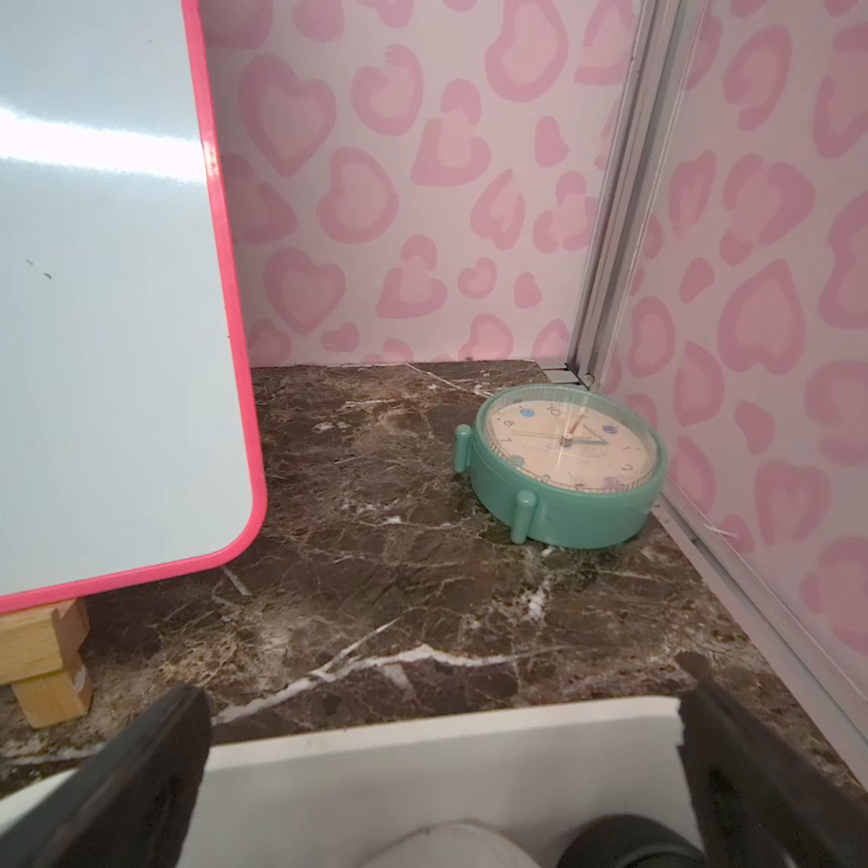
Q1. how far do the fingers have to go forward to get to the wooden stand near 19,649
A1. 5.1 centimeters

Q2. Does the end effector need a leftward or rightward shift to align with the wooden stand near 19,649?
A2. left

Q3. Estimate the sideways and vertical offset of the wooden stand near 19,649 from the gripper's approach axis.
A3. left 13.9 centimeters, down 4.3 centimeters

